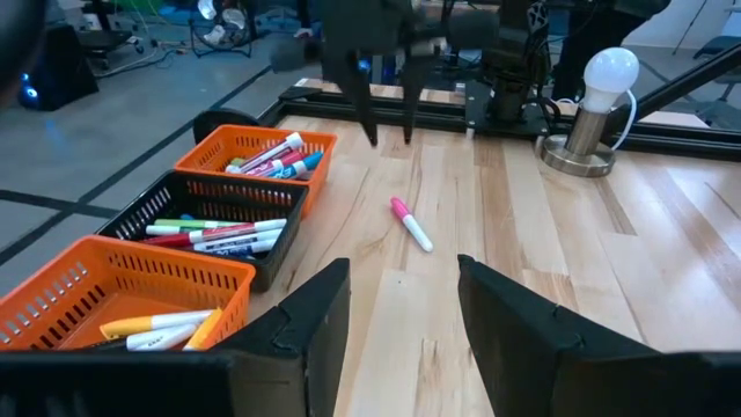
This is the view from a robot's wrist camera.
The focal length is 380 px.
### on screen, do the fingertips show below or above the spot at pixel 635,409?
Above.

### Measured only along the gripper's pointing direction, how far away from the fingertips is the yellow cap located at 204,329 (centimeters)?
10.8 centimeters.

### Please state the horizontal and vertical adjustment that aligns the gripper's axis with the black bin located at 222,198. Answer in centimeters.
Left by 16.9 centimeters and down by 6.6 centimeters.

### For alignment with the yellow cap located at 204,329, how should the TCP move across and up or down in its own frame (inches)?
Left by 4.8 inches and down by 4.0 inches.

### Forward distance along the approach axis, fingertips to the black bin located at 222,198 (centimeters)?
27.7 centimeters.

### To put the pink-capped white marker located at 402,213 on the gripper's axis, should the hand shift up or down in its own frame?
Down.

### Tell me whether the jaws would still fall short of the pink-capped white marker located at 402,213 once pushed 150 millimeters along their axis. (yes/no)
Yes.

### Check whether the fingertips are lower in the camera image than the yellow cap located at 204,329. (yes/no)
No.

